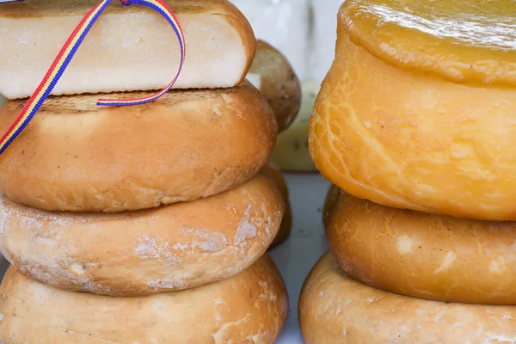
Estimate depth: the round cheese block at (276, 83). Measure in m. -> 0.863 m
